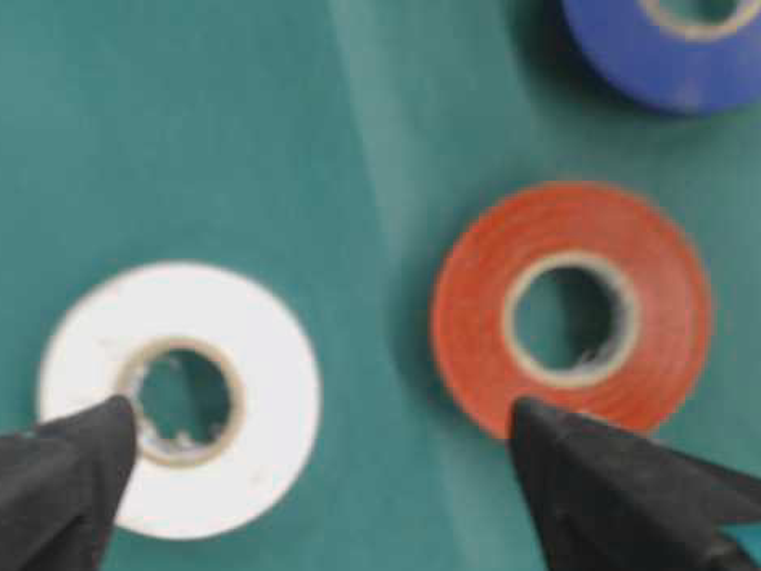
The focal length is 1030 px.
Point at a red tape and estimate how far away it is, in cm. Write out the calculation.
Location: (469, 321)
Edge pixels: (430, 314), (711, 302)
Apparent size = √((711 − 430)² + (314 − 302)²) = 281 px
Physical size ≈ 7.7 cm
Depth = focal length × physical size / apparent size = 1030 × 7.7 / 281 = 28.2 cm
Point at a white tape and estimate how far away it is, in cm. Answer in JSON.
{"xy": [266, 379], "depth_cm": 28.4}
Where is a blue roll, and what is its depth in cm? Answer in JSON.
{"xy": [694, 73], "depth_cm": 27.4}
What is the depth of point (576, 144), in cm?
29.4
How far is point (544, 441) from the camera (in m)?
0.146
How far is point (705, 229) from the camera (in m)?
0.295
